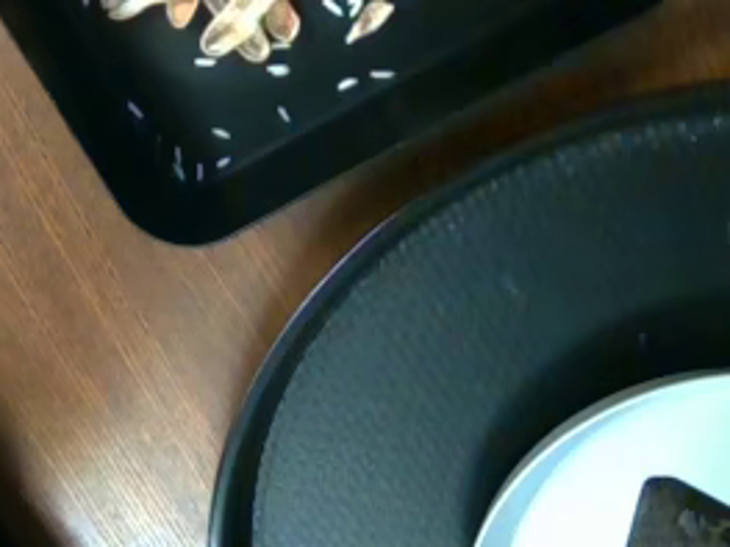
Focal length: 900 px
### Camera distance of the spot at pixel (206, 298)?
Around 12.9 inches

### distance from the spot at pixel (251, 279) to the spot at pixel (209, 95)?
Around 2.7 inches

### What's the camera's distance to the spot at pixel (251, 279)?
Around 12.9 inches

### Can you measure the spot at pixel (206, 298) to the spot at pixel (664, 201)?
Around 6.4 inches

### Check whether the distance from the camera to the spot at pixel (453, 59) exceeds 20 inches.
No

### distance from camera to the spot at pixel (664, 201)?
Around 12.9 inches

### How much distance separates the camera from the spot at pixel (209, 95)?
Around 11.8 inches

